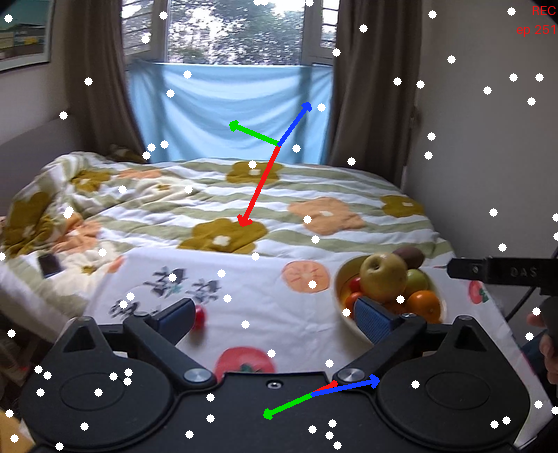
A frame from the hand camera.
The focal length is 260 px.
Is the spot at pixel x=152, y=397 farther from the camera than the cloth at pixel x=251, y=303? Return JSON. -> {"estimate": false}
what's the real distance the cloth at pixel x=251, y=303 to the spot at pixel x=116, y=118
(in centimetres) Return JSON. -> {"estimate_cm": 166.8}
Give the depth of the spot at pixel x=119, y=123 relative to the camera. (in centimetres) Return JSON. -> {"estimate_cm": 138.0}
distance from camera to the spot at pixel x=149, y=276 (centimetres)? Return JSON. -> {"estimate_cm": 41.7}
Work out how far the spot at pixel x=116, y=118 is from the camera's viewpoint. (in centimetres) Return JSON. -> {"estimate_cm": 135.0}
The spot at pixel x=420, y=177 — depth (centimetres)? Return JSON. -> {"estimate_cm": 129.0}
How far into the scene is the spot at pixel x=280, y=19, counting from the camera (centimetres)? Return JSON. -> {"estimate_cm": 115.5}
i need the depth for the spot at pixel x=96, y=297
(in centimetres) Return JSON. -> {"estimate_cm": 34.9}
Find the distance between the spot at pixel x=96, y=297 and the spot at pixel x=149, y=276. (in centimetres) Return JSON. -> {"estimate_cm": 10.6}
